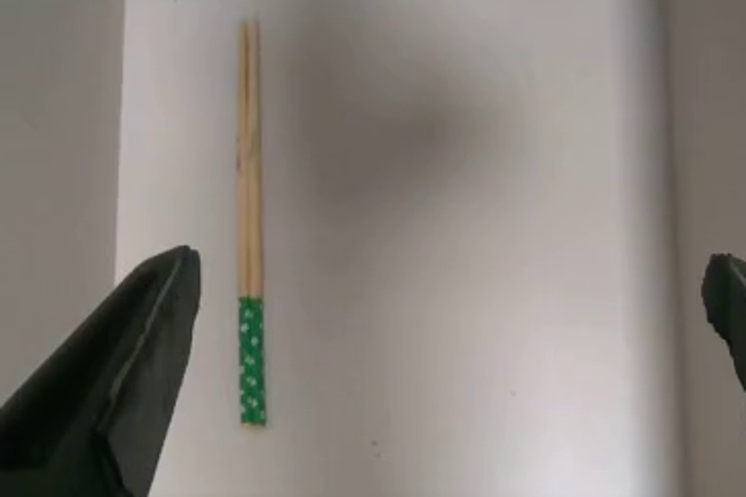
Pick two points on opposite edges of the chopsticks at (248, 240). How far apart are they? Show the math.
Physical size: about 25.1 cm
Edge pixels: (244, 23), (253, 426)
Size in the image = sqrt((253 - 244)^2 + (426 - 23)^2) = 403 px
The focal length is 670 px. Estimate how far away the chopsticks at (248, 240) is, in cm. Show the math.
Distance from the camera = focal length * physical size / size in the image = 670 * 25.1 / 403 = 41.7 cm
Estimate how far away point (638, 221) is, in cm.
38.6
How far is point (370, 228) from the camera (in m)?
0.408
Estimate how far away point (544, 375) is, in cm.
38.6
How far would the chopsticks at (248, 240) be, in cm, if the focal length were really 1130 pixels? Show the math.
Distance from the camera = focal length * physical size / size in the image = 1130 * 25.1 / 403 = 70.4 cm
